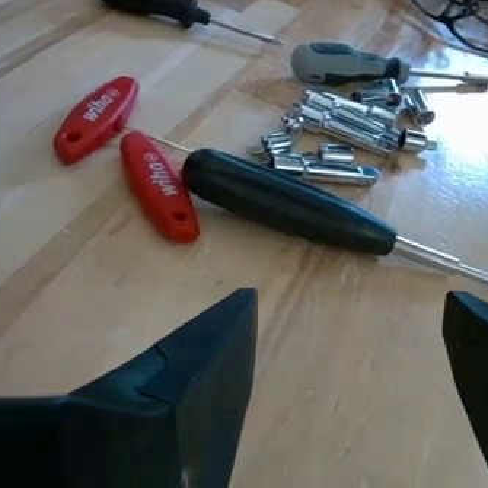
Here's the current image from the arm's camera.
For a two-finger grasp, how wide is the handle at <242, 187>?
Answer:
roughly 28mm
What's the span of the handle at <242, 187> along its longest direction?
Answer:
roughly 119mm
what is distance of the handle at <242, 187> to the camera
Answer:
roughly 244mm
